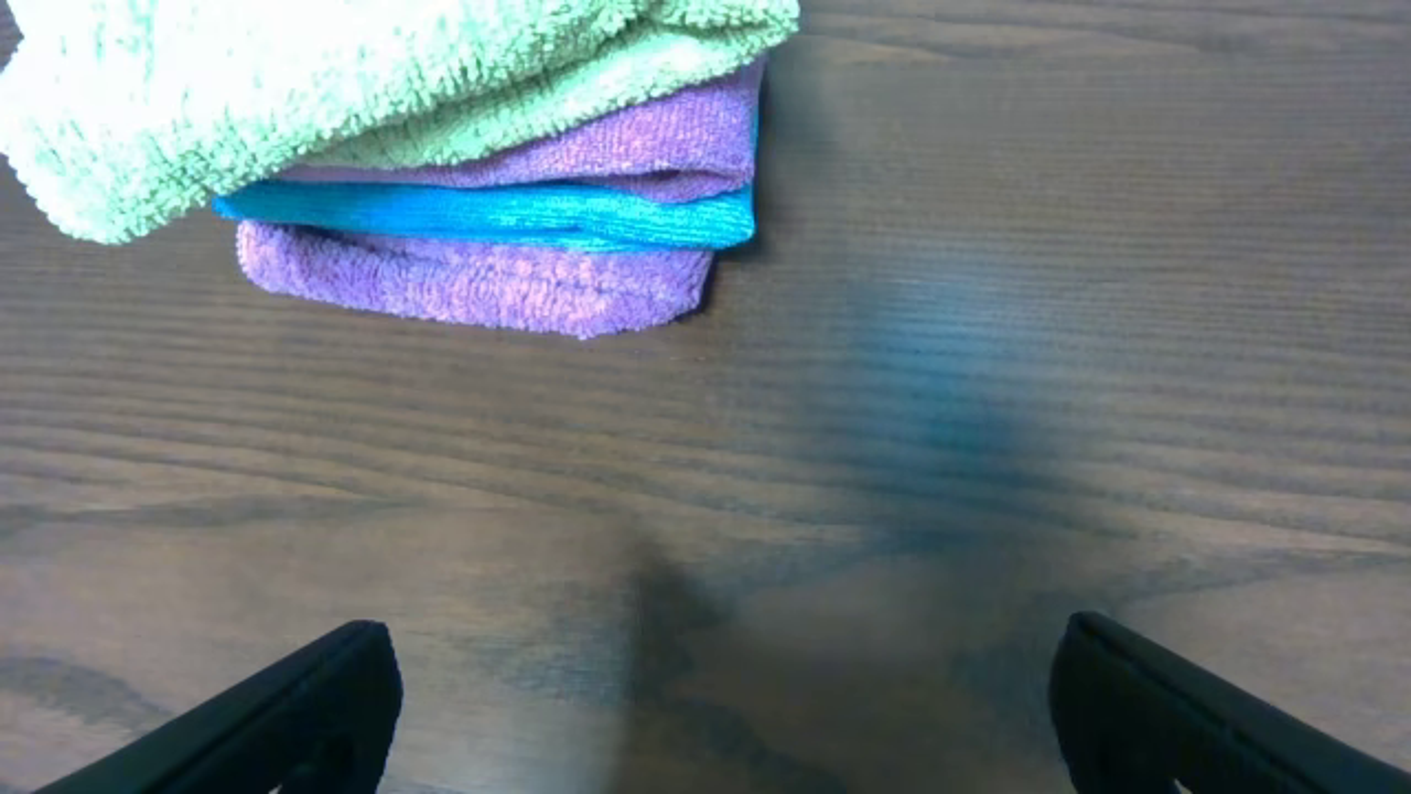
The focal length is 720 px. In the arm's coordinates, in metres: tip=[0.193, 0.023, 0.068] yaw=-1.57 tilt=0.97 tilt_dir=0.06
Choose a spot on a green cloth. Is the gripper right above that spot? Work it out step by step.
Green cloth: at (173, 98)
Where the gripper would land: (733, 711)
Error right in the image ≈ -0.104 m
Error up in the image ≈ 0.099 m
Image right, in the arm's axes = (cos(yaw), sin(yaw)) = (cos(-1.57), sin(-1.57)) = (0.001, -1.000)
Image up, in the arm's axes = (-sin(yaw), cos(yaw)) = (1.000, 0.001)
Move = error right × image right + error up × image up = -0.104 × (0.001, -1.000) + 0.099 × (1.000, 0.001) = (0.099, 0.104) m
New position = tip + move = (0.193, 0.023) + (0.099, 0.104) = (0.292, 0.127) m
Distance to move = √(0.099² + 0.104²) = 0.144 m
Lined up (within 0.02 m)? 0.144 ≥ 0.02, so no
